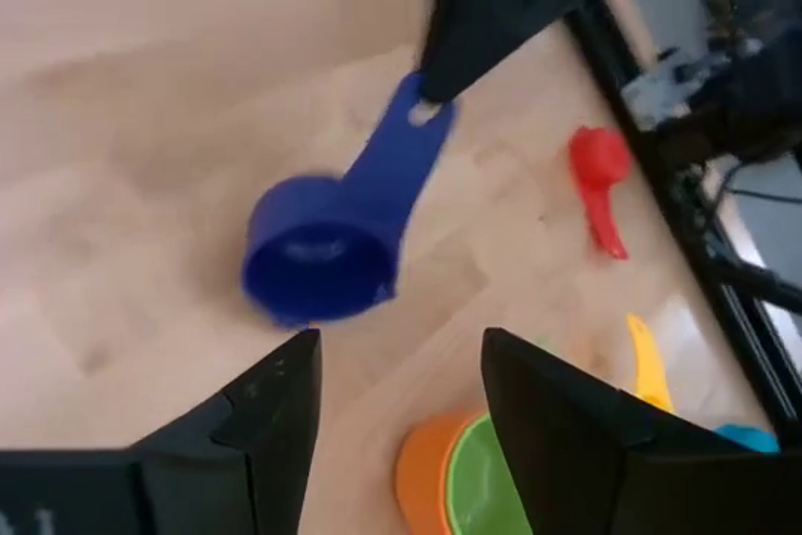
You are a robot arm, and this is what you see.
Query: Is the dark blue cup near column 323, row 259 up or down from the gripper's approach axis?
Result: down
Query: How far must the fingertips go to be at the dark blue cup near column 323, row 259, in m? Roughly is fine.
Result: 0.16 metres
